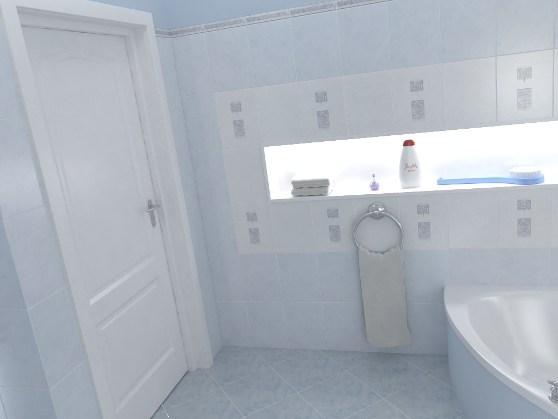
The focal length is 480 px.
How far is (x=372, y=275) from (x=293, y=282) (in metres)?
0.51

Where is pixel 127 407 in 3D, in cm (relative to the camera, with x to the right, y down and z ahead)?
(-77, 100, 244)

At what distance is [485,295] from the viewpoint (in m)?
2.59

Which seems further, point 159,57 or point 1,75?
point 159,57

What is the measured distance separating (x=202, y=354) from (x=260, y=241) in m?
0.80

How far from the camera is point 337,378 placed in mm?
2782

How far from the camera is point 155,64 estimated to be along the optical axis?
260 centimetres

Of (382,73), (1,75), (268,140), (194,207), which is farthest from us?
(194,207)

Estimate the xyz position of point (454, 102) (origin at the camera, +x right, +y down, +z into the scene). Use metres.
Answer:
(0.90, -0.55, 2.48)

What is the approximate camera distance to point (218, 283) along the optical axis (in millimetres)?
3174

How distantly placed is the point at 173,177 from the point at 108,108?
53 cm

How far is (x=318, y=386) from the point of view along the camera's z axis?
273 cm

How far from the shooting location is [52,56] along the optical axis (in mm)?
2069

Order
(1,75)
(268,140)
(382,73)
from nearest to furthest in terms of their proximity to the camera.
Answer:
(1,75) → (382,73) → (268,140)

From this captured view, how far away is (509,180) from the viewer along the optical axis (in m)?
2.56

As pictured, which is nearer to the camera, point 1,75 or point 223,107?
point 1,75

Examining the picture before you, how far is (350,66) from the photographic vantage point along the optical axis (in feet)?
8.45

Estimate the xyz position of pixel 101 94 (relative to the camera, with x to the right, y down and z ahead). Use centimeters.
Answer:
(-87, -56, 237)

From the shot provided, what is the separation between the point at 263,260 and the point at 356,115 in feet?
3.47

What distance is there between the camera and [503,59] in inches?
93.2

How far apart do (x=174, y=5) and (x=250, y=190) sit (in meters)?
1.14

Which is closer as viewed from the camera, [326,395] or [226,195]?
[326,395]

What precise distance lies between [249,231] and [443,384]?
4.61 feet
